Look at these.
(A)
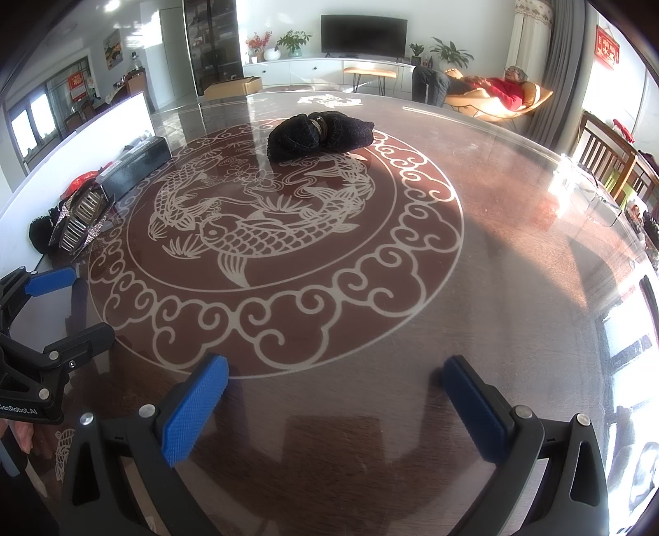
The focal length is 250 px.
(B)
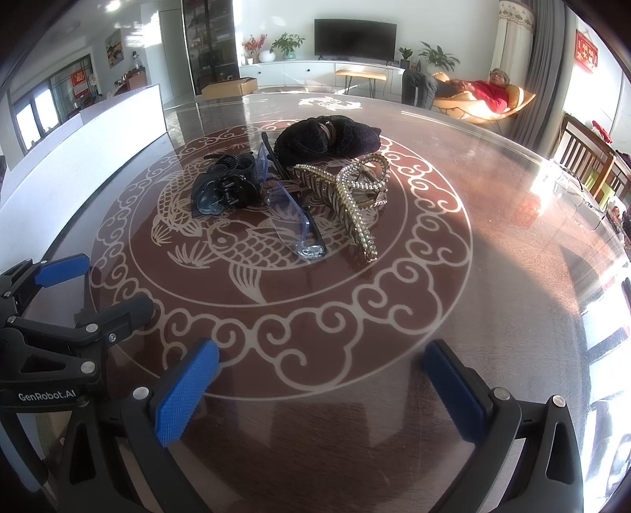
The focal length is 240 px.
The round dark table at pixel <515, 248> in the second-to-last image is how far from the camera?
15.9cm

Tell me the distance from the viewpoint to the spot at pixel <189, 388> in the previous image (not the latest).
7.6cm

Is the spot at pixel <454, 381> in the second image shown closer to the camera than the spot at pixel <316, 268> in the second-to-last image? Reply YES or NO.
YES

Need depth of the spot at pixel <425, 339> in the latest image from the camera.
11.5cm

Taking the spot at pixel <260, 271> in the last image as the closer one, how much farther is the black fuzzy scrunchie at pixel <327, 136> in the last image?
4.7cm

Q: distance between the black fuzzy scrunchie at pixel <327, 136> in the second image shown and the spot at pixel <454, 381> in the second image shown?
19.9cm

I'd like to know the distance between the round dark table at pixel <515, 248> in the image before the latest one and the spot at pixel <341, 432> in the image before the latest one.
17.7cm

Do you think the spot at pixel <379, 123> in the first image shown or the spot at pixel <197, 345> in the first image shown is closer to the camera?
the spot at pixel <197, 345> in the first image shown

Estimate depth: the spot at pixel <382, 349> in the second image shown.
11.4cm

